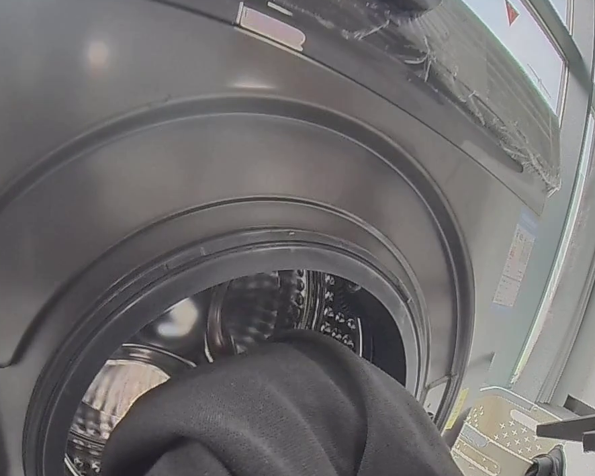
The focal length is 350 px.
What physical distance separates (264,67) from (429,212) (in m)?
0.155

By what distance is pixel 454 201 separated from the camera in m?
0.262

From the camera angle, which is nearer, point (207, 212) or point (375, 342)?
point (207, 212)

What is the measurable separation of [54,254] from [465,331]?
34.0 centimetres

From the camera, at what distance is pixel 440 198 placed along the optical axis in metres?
0.255

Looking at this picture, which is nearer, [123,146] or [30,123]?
[30,123]

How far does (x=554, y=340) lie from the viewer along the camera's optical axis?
1.751m

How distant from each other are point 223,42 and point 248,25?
0.015 meters

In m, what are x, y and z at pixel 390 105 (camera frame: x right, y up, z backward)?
(0.055, 0.081, -0.210)

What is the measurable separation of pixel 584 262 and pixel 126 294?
93.57 inches

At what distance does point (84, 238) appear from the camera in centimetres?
14.2

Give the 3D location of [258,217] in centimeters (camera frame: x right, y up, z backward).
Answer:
(-2.0, 1.1, -18.9)

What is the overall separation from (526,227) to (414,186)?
19.2cm

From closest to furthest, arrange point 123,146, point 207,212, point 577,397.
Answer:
point 123,146, point 207,212, point 577,397

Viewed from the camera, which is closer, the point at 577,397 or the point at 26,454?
the point at 26,454

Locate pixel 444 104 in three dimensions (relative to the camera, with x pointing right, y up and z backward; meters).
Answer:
(0.098, 0.094, -0.232)

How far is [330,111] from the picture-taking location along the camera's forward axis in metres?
0.193

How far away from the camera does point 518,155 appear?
0.296 metres

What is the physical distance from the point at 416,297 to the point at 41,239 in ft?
0.838

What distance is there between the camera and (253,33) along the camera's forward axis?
0.525 ft

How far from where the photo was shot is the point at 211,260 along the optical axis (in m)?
0.172

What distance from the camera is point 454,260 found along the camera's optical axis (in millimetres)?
283

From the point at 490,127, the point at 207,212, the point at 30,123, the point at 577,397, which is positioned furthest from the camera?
the point at 577,397
